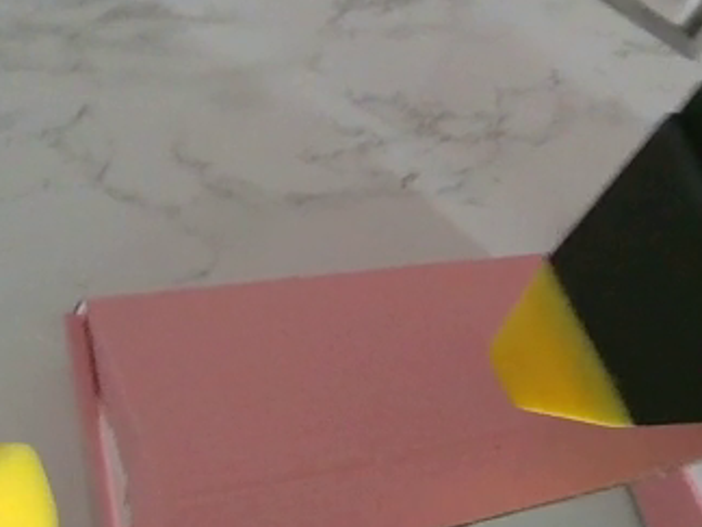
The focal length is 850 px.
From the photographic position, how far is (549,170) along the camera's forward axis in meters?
0.45

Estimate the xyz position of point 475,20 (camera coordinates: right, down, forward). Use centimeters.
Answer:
(7.8, -15.2, 52.1)

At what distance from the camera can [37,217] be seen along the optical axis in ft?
1.13

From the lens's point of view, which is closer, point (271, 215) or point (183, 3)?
point (271, 215)

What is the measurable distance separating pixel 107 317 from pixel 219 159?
0.408 feet

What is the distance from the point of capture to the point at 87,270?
335 mm

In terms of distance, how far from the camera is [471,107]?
46.2cm

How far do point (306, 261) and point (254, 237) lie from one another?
0.94 inches

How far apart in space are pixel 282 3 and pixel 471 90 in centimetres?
11.6

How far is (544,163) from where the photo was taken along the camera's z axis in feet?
1.47

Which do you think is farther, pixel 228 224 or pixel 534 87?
pixel 534 87

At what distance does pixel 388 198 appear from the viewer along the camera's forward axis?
40.0 cm

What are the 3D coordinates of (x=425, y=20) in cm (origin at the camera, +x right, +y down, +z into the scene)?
(4.5, -14.6, 50.6)

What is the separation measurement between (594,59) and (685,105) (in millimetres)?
406

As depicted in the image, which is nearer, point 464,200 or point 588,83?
point 464,200

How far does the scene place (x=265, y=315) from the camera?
0.947ft

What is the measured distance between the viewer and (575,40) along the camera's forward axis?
54.0 cm
